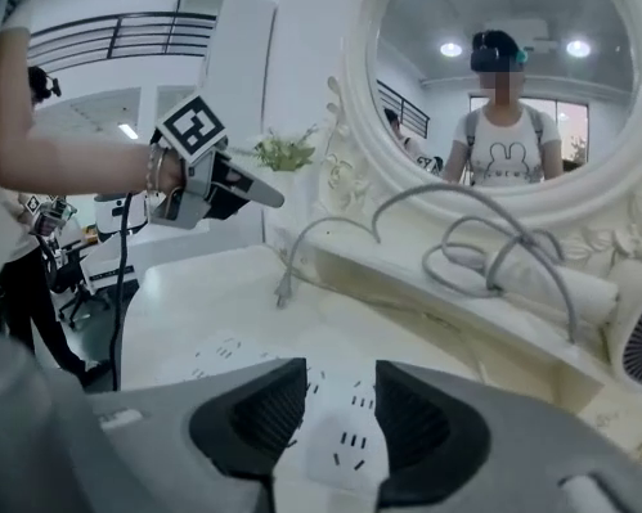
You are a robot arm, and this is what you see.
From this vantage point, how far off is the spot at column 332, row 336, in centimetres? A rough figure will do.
23
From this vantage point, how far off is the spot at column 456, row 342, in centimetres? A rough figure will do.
20
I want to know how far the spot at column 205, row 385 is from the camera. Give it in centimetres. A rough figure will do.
7
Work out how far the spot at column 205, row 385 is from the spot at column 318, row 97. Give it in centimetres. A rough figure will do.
60
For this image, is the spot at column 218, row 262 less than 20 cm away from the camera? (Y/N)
N
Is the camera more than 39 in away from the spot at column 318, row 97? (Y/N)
N
